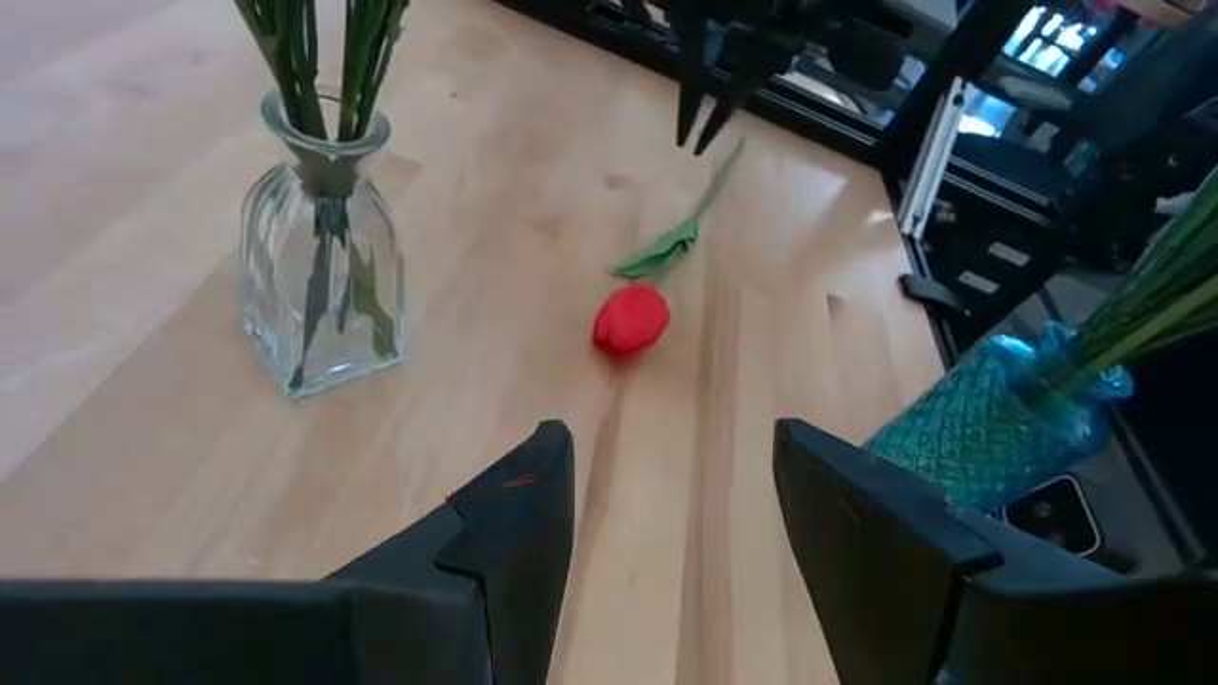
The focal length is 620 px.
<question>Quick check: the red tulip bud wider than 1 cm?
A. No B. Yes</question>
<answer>B</answer>
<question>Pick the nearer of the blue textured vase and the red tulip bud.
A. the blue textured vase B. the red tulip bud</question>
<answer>A</answer>
